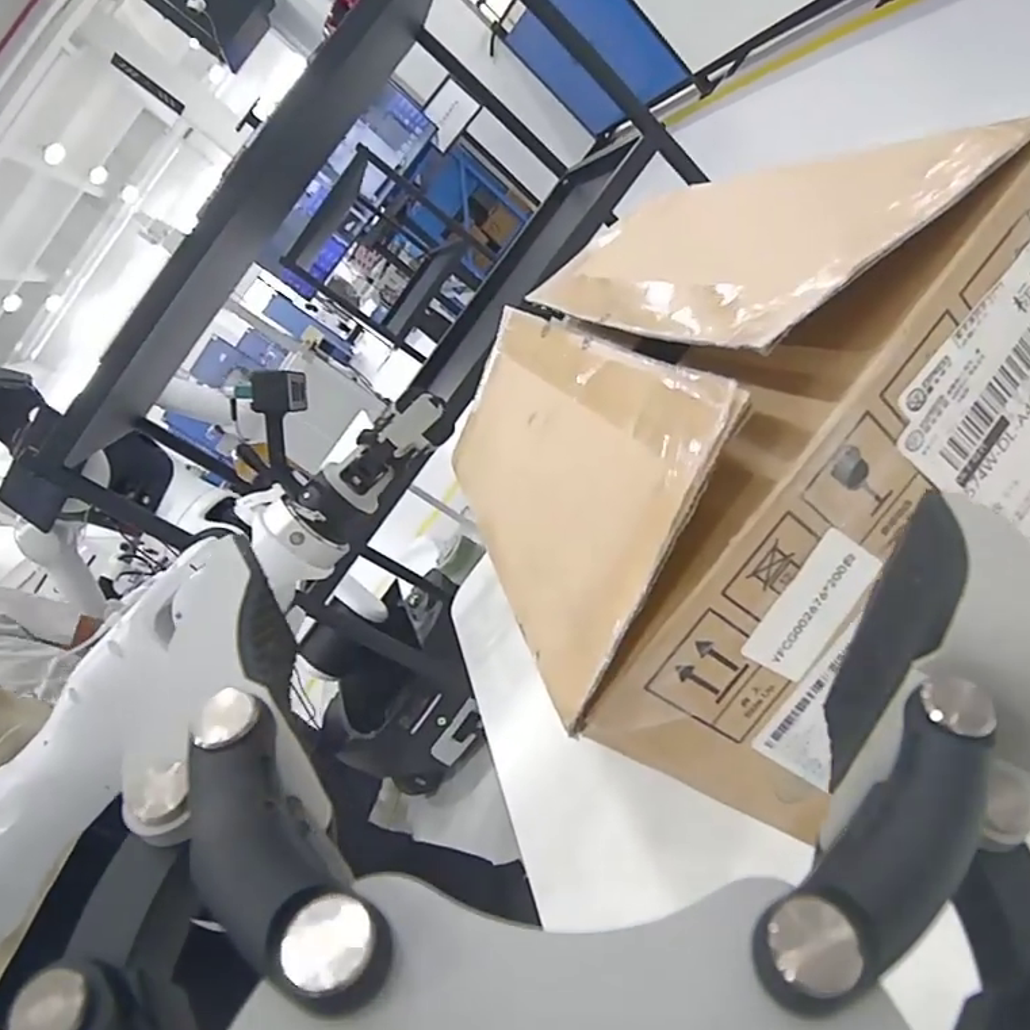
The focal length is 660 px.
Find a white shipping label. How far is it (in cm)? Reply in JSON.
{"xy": [835, 577], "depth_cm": 21.3}
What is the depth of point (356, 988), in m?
0.05
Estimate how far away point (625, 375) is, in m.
0.26
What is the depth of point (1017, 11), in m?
1.74
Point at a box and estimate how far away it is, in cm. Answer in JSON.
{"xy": [692, 468], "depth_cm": 19.8}
